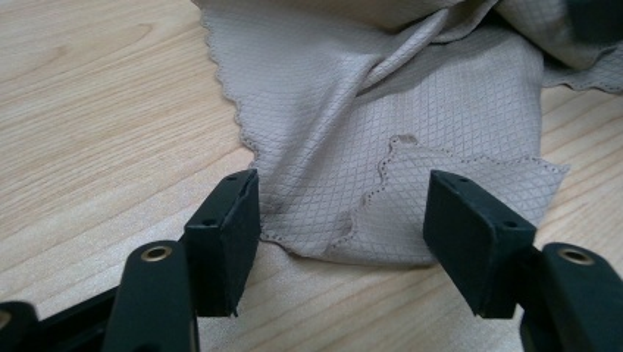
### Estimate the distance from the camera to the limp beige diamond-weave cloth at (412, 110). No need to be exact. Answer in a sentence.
The camera sees the limp beige diamond-weave cloth at (412, 110) at a depth of 14 cm.

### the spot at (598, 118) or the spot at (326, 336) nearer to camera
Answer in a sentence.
In the comparison between the spot at (598, 118) and the spot at (326, 336), the closer to the camera is the spot at (326, 336).

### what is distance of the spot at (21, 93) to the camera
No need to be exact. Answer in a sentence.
Looking through the camera, the spot at (21, 93) is about 14 cm away.

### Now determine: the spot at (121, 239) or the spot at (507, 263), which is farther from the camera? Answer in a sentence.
Between the spot at (121, 239) and the spot at (507, 263), the one lying at greater depth is the spot at (121, 239).

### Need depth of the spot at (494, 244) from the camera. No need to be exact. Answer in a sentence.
The distance between the lens and the spot at (494, 244) is 6 cm.

